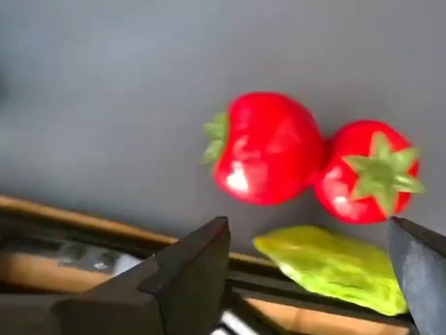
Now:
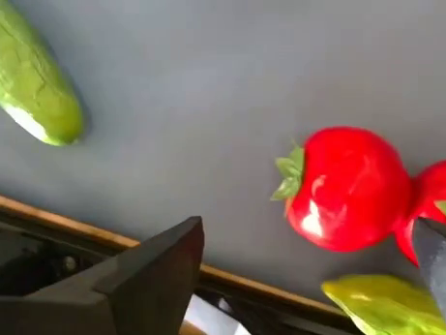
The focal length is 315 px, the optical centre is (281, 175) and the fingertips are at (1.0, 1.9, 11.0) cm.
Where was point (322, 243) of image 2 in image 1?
[247, 198]
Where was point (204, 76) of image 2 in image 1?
[125, 42]
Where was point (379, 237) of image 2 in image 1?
[299, 190]
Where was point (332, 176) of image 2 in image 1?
[253, 138]
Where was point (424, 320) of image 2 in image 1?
[340, 261]
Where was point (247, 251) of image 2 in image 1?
[180, 213]
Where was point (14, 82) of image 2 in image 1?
out of view
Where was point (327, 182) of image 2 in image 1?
[249, 144]
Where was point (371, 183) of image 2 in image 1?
[289, 143]
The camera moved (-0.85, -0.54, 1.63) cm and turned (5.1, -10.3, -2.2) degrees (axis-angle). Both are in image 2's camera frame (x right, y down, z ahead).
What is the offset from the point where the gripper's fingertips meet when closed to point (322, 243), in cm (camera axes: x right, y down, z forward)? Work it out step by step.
In image 1: (247, 198)
Lens distortion: small
With the camera's turn undone = (247, 198) rotated by (-5.1, 10.3, 2.2) degrees = (302, 226)
Shift in x = 302 − 322 = -20 px
Pixels from centre = 302 − 281 = 21 px
Depth = (focal length × move right − pixels from centre × move ahead) / shift = (315 × (-0.85) − 21 × 1.63) / (-20) = (-267.75 − 34.23) / (-20) = -301.98 / (-20) = 15.1 cm
Right of the camera = (x − centre x) × depth / focal length = (322 − 281) × 15.1 / 315 = 2.0 cm
Down from the camera = (y − centre y) × depth / focal length = (243 − 175) × 15.1 / 315 = 3.3 cm
From the fingertips = (right, down, depth) − fingertips = (2.0, 3.3, 15.1) − (1.0, 1.9, 11.0) = (1.0, 1.4, 4.1) cm
Is that point where the fingertips would close? no
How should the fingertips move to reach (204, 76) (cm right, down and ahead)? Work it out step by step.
In image 1: (125, 42)
Lens distortion: small
With the camera's turn undone = (125, 42) rotated by (-5.1, 10.3, 2.2) degrees = (198, 77)
Shift in x = 198 − 204 = -6 px, too small to triangulate
Depth ≈ 19.3 cm
Right of the camera = (x − centre x) × depth / focal length = (204 − 281) × 19.3 / 315 = -4.7 cm
Down from the camera = (y − centre y) × depth / focal length = (76 − 175) × 19.3 / 315 = -6.1 cm
From the fingertips = (right, down, depth) − fingertips = (-4.7, -6.1, 19.3) − (1.0, 1.9, 11.0) = (-5.7, -8.0, 8.3) cm
Is that point where the fingertips would close? no
